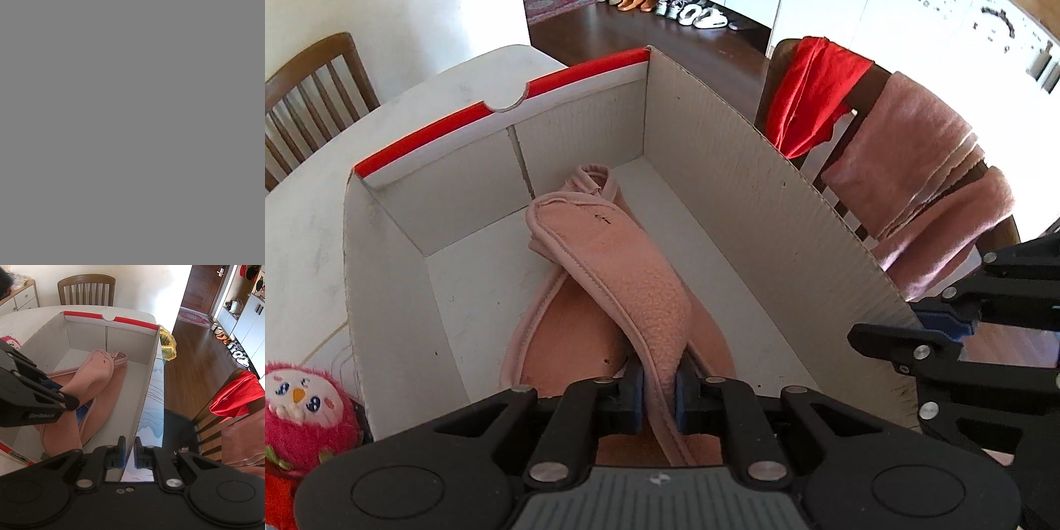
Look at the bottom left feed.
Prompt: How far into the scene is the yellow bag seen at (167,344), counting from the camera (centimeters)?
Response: 124.9 centimeters.

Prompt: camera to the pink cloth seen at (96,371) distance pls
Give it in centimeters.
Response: 22.0 centimeters.

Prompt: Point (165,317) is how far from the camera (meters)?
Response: 1.180 meters.

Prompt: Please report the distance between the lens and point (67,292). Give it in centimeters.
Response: 90.4 centimeters.

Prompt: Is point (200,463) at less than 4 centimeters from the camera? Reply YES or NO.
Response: NO.

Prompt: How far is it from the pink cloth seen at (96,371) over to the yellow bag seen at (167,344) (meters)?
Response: 1.167 meters.

